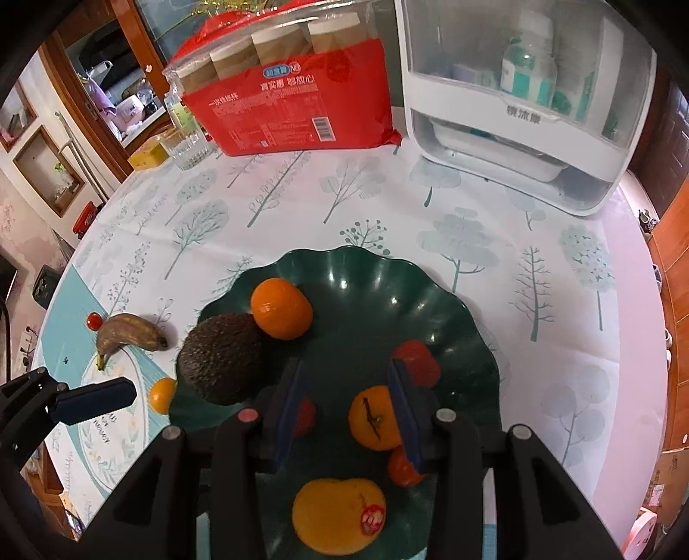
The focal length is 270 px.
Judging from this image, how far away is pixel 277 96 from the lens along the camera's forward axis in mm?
241

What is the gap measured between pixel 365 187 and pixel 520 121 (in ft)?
0.584

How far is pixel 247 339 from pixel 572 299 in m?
0.267

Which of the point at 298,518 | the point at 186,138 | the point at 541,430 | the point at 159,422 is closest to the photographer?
the point at 298,518

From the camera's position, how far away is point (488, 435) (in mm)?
70

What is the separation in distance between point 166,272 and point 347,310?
0.792ft

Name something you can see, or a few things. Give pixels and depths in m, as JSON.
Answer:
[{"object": "dark green scalloped plate", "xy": [379, 276], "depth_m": 0.191}, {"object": "brown banana", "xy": [129, 334], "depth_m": 0.204}, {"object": "avocado", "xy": [220, 358], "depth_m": 0.145}, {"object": "mandarin", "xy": [282, 308], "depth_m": 0.167}, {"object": "yellow stickered orange", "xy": [338, 515], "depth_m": 0.099}, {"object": "small orange fruit", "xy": [162, 394], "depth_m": 0.170}]

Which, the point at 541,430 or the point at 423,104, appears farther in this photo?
the point at 423,104

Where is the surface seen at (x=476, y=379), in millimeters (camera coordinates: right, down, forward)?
(82, 52, 145)

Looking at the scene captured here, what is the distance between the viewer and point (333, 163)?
0.300 metres

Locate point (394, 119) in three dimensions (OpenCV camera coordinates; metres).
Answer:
(0.075, -0.271, 0.333)

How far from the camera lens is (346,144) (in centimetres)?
30.2

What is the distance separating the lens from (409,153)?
289 mm

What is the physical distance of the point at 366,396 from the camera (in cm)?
14.1

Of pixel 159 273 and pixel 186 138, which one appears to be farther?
pixel 186 138

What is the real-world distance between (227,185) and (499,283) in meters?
0.359

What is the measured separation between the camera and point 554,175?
7.72 inches

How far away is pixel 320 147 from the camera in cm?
31.6
